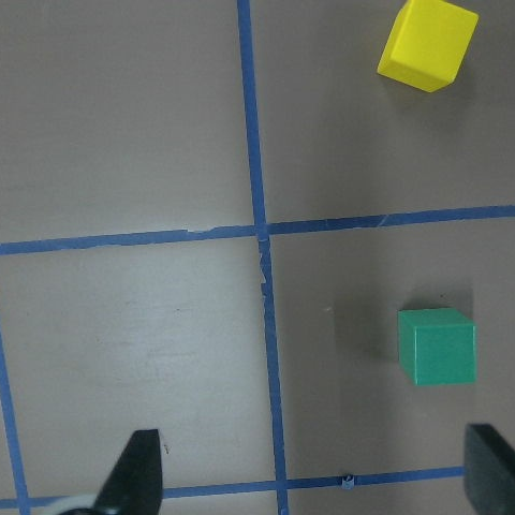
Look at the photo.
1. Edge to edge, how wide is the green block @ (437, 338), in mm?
That'd be about 60 mm.
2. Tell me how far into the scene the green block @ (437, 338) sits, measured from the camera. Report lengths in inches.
I'd estimate 15.2 in.
